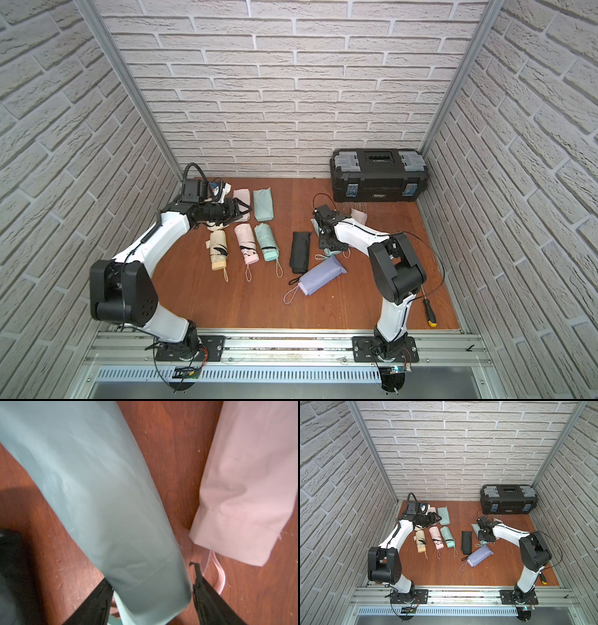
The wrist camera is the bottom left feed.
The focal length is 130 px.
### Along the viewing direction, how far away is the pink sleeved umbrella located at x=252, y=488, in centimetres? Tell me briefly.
The camera sees the pink sleeved umbrella located at x=252, y=488 at a depth of 7.8 centimetres.

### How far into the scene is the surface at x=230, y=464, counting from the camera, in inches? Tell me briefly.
Looking through the camera, the surface at x=230, y=464 is about 3.1 inches away.

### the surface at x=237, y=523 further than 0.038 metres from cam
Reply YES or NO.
YES.

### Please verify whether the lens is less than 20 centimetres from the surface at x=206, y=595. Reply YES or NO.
YES.

